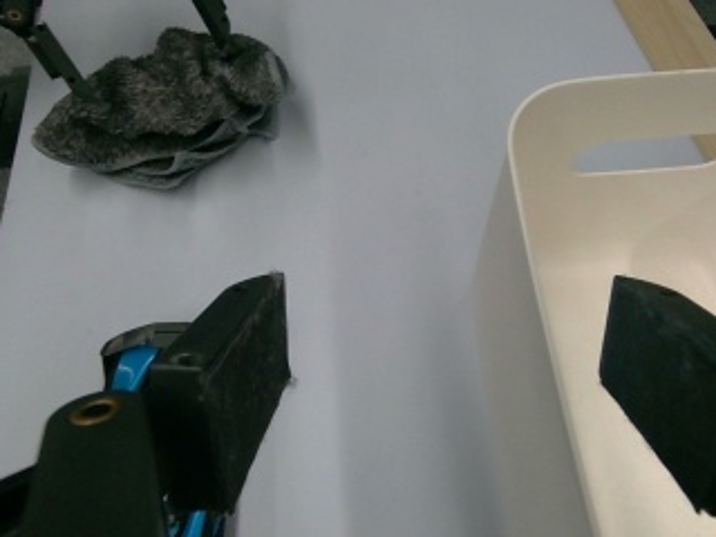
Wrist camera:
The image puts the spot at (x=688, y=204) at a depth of 27.3 cm.
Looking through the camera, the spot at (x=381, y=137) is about 37.3 cm away.
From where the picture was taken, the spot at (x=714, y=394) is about 6.5 cm away.
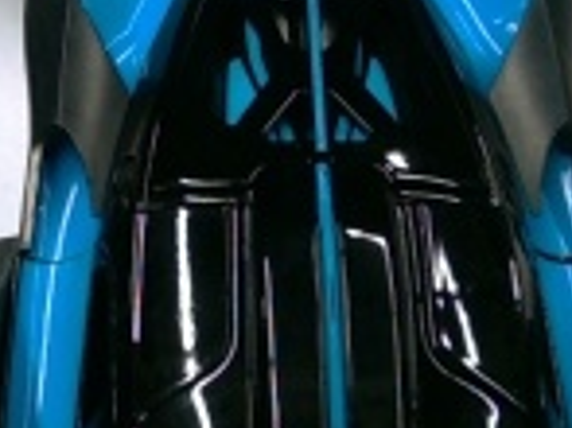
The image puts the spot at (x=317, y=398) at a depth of 7.4 cm.
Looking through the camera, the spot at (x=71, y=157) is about 7.9 cm away.
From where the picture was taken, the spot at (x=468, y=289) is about 8.0 cm away.
